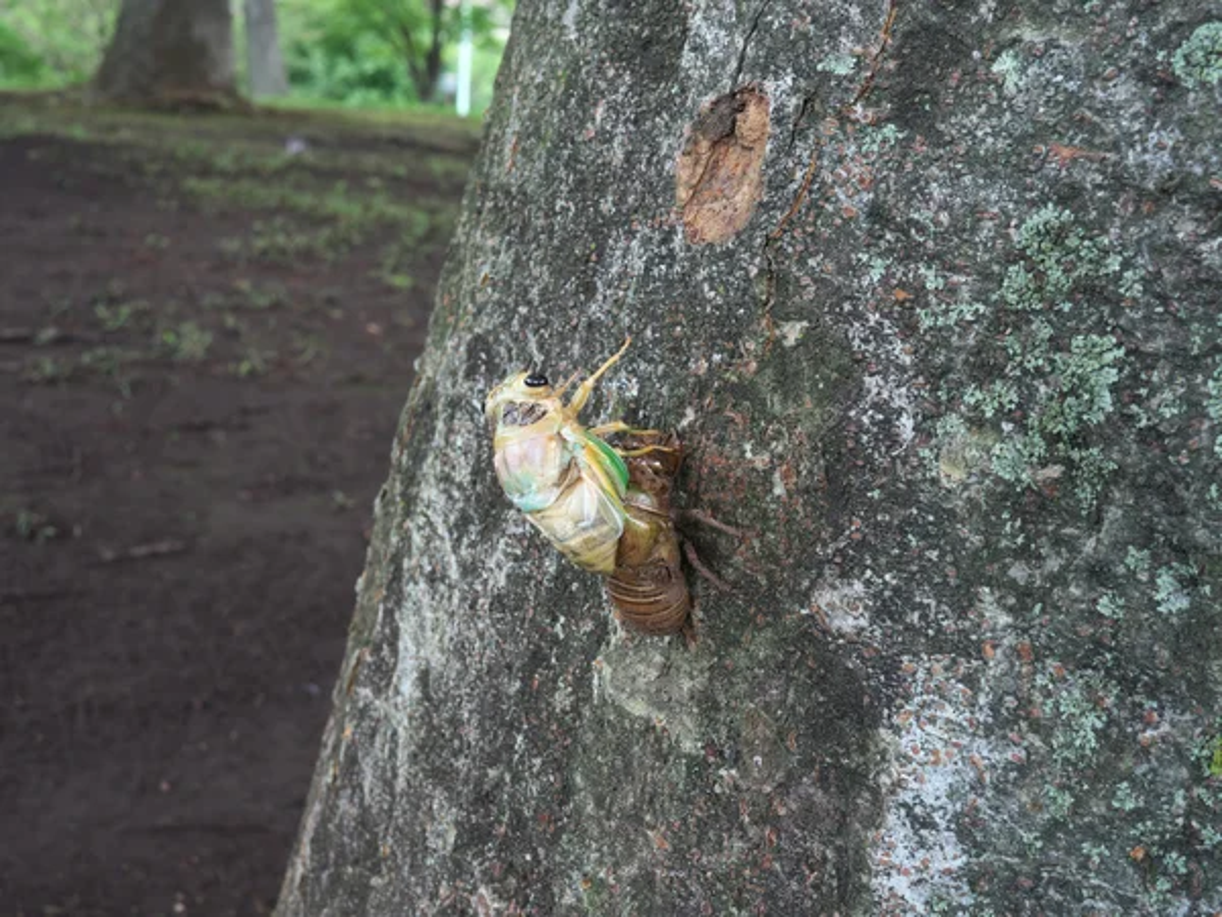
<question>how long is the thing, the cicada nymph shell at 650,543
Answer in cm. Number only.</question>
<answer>3</answer>
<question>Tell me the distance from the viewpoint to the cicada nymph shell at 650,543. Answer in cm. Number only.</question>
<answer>25</answer>
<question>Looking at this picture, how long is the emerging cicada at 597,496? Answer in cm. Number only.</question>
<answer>5</answer>
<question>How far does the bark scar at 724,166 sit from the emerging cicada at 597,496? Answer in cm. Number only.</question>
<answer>5</answer>
